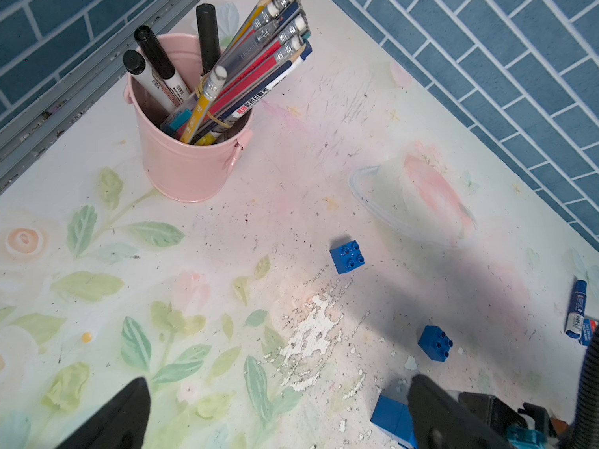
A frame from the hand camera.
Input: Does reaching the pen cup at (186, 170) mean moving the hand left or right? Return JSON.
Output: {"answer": "left"}
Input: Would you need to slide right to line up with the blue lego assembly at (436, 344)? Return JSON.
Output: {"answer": true}
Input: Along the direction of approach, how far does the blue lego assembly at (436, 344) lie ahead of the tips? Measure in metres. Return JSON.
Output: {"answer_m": 0.187}
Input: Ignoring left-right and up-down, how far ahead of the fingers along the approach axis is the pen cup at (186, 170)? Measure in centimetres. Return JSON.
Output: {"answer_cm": 16.4}
